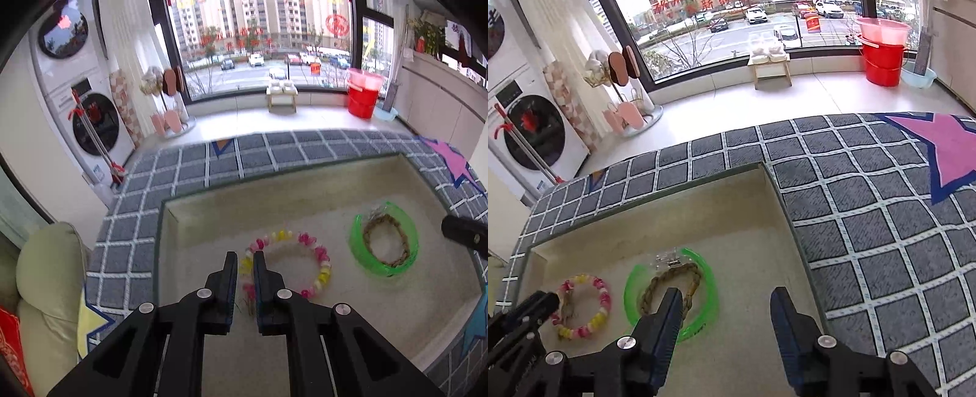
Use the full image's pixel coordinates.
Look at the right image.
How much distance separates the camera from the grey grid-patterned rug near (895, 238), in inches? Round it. Estimated at 7 in.
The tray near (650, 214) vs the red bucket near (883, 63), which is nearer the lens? The tray, it seems.
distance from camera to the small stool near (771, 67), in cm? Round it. Depth: 152 cm.
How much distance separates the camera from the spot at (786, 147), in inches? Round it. Close to 11 in.
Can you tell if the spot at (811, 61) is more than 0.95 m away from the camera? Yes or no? yes
